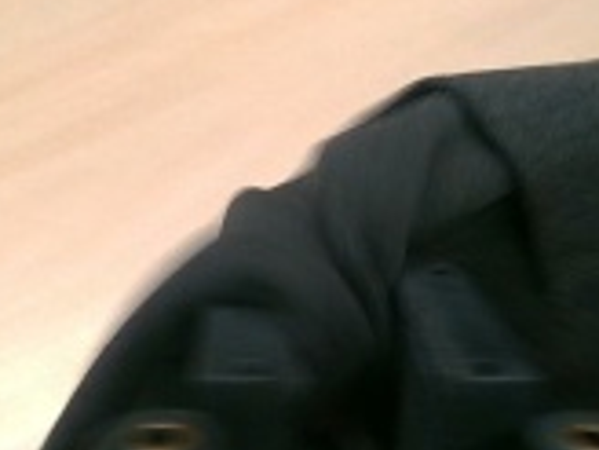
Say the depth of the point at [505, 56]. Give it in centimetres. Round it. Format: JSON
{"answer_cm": 32}
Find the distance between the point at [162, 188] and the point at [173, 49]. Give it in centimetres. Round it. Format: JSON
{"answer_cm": 7}
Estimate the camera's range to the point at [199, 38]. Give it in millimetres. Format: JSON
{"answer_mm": 324}
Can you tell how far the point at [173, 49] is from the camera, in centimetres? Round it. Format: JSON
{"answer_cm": 32}
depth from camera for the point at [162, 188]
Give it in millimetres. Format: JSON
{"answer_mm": 278}
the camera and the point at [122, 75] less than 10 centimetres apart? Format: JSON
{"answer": false}
